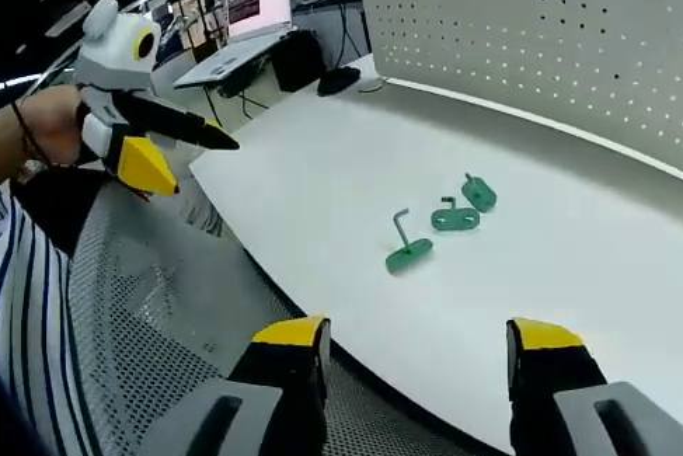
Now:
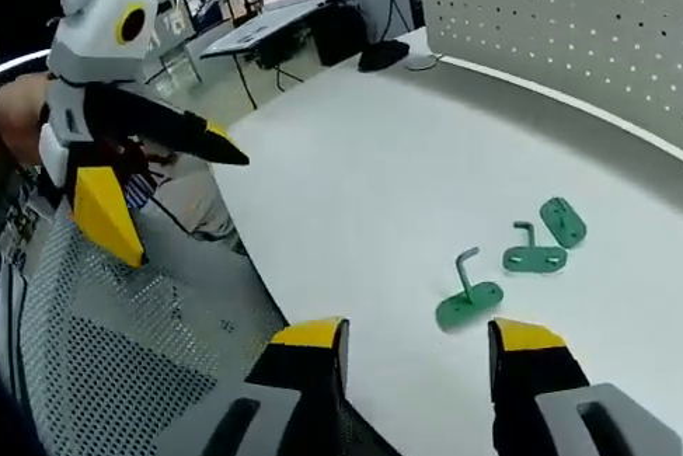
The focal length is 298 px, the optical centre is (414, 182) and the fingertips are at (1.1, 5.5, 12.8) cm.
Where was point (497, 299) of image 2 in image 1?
[428, 248]
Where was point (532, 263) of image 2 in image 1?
[453, 222]
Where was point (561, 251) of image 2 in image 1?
[474, 212]
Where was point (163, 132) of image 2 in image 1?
[170, 127]
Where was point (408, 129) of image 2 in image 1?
[360, 140]
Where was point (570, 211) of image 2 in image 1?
[484, 186]
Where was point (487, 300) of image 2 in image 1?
[421, 250]
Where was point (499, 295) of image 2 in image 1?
[430, 245]
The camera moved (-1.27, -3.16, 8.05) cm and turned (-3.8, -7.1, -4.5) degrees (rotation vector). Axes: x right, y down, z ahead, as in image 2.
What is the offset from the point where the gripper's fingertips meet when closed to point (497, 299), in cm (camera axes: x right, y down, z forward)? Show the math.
In image 1: (428, 248)
Lens distortion: too large to triangulate
Estimated depth ~ 17.5 cm
Right of the camera ~ 5.3 cm
Down from the camera ~ 7.5 cm
From the fingertips = (right, down, depth) - fingertips = (5.3, 7.5, 17.5) - (1.1, 5.5, 12.8) = (4.2, 2.0, 4.7) cm
Is that point where the fingertips would close? no
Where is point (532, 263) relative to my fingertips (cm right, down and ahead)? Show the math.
In image 1: (453, 222)
Lens distortion: too large to triangulate
Estimated depth ~ 18.4 cm
Right of the camera ~ 7.9 cm
Down from the camera ~ 5.4 cm
From the fingertips = (right, down, depth) - fingertips = (7.9, 5.4, 18.4) - (1.1, 5.5, 12.8) = (6.8, -0.1, 5.6) cm
Is that point where the fingertips would close? no
